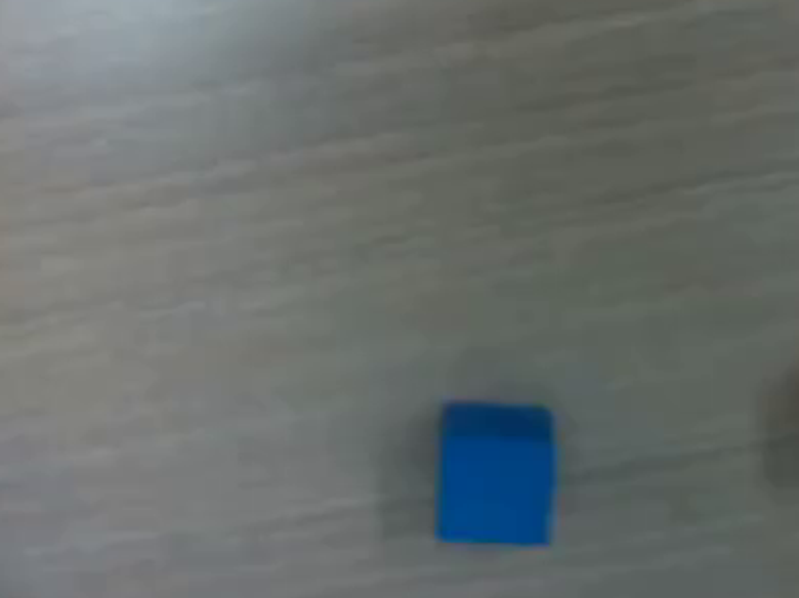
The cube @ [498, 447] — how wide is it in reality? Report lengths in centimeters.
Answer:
About 2.5 cm across.
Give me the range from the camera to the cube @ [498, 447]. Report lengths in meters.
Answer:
The cube @ [498, 447] sits about 0.275 m away.
